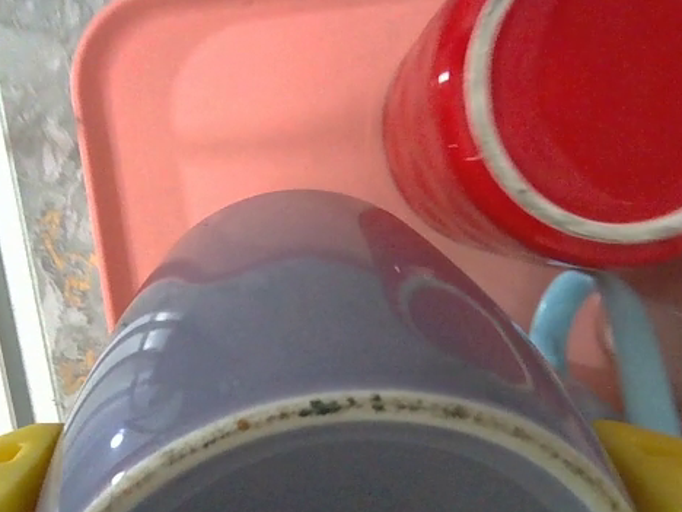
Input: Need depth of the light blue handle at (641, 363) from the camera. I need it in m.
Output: 0.148m
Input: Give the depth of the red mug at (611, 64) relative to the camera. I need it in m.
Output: 0.124m
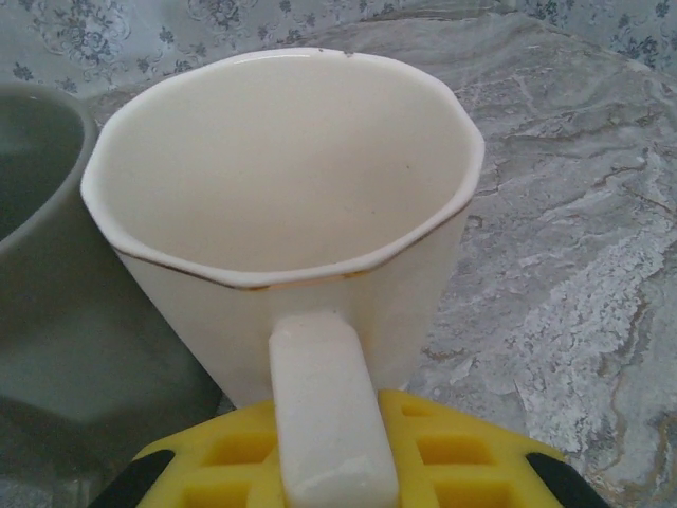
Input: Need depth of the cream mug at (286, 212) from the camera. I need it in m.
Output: 0.137m
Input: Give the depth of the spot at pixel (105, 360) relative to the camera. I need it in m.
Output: 0.100m
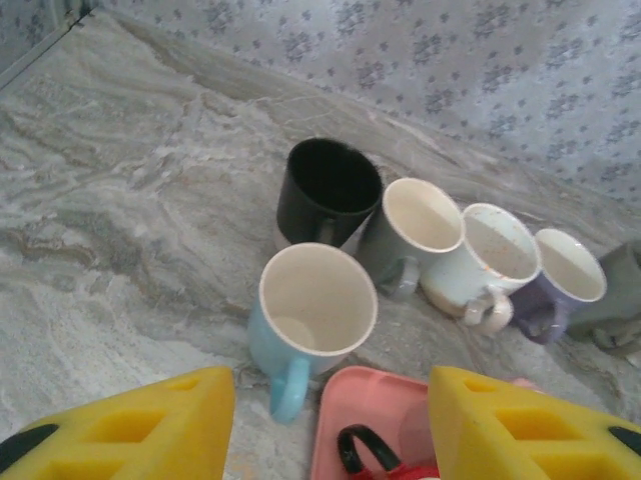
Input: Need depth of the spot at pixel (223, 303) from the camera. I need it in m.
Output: 0.348m
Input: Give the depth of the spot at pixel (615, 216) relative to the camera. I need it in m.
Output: 0.653m
